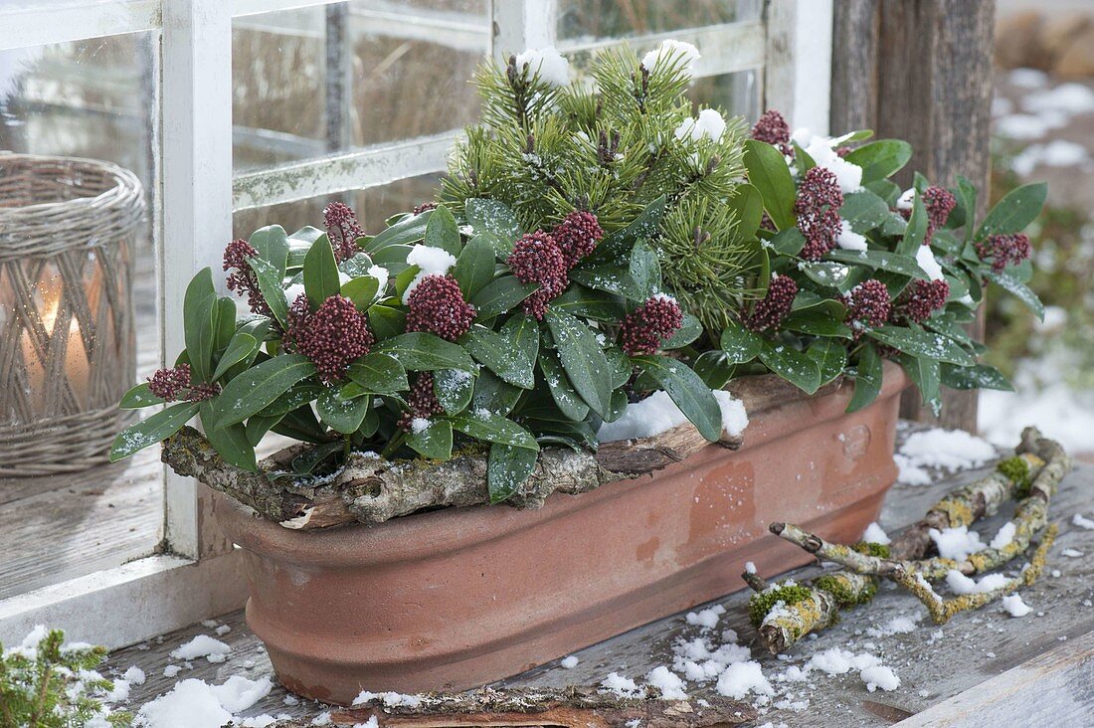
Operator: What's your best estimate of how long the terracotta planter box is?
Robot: 0.46 metres
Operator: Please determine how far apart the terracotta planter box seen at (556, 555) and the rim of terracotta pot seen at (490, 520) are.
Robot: 0.08 metres
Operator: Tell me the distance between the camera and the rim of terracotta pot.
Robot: 1.22 metres
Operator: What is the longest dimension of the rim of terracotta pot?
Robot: 0.45 metres
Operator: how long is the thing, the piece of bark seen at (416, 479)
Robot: 0.37 metres
